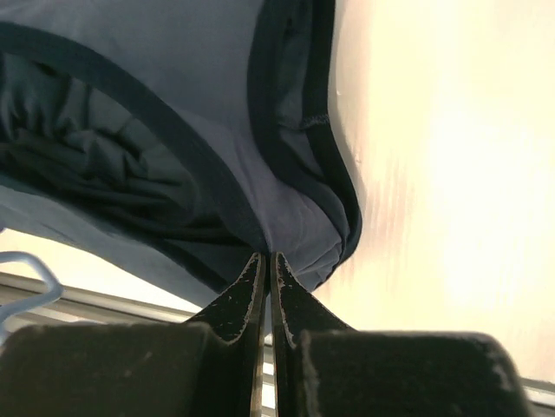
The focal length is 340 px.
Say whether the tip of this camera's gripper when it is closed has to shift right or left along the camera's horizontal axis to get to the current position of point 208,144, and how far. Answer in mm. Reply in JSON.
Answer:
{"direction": "left", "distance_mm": 30}

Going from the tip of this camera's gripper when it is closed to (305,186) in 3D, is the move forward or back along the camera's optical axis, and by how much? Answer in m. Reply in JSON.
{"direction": "forward", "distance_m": 0.051}

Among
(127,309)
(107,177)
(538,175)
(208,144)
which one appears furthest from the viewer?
(127,309)

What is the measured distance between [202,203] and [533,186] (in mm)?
195

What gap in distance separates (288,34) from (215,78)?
0.053 meters

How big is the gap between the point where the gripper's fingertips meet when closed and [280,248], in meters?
0.010

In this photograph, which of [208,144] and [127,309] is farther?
[127,309]

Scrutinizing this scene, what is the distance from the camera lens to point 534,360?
206 millimetres

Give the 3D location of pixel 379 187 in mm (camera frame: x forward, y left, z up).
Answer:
(222, -67, 16)

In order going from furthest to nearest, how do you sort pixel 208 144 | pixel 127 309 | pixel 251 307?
pixel 127 309 > pixel 208 144 > pixel 251 307

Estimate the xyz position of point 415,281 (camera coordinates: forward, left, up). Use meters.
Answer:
(0.223, -0.091, -0.046)

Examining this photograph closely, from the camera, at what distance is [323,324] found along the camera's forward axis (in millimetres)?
76

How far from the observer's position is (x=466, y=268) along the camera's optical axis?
0.693ft

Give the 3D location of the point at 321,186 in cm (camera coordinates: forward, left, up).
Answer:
(20.1, -2.6, 1.5)

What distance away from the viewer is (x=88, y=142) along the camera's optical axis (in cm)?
22.8

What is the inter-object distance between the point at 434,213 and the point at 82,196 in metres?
0.232

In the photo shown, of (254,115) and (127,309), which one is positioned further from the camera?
(127,309)

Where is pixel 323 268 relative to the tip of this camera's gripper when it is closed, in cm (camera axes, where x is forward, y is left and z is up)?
(6.2, -3.2, -1.5)

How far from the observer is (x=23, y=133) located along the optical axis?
0.823 ft

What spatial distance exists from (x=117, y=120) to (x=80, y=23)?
0.198ft

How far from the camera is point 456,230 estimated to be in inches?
8.27

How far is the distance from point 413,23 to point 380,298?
17.5 centimetres

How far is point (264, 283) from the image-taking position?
10.8 centimetres

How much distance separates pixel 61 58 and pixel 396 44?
0.188 metres

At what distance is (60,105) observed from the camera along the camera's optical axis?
0.782 ft

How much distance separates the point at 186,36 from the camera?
195 mm
